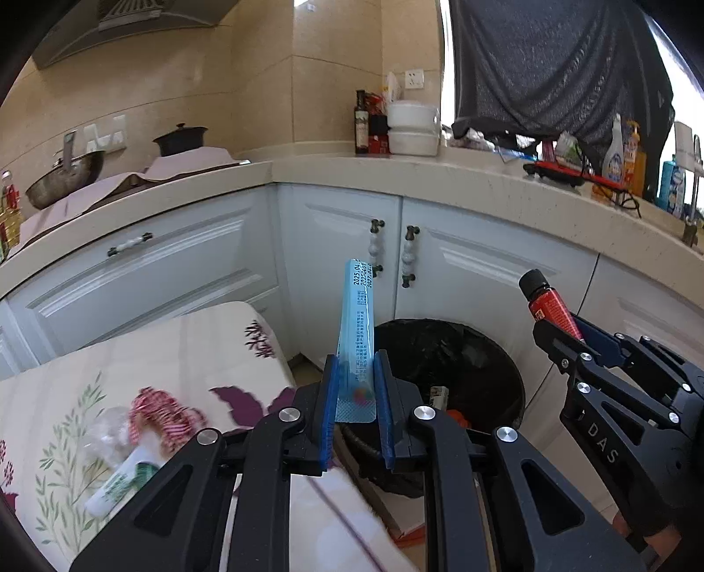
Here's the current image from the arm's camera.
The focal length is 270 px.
Question: Relative to the camera, is the spot at <334, 112> nearer than the spot at <542, 270>? Write 1 for yes and 0 for no.
Answer: 0

Question: distance the spot at <370, 320> and the spot at <481, 131>
No need to be exact.
Answer: I'd say 84 centimeters.

Question: Please tell me the depth of the spot at <481, 131> as seen from the camera. No need to be exact.
Answer: Roughly 67 centimeters from the viewpoint.

Question: The spot at <407, 83> nearer to the lens than the spot at <343, 416>? Write 1 for yes and 0 for no.
Answer: 0

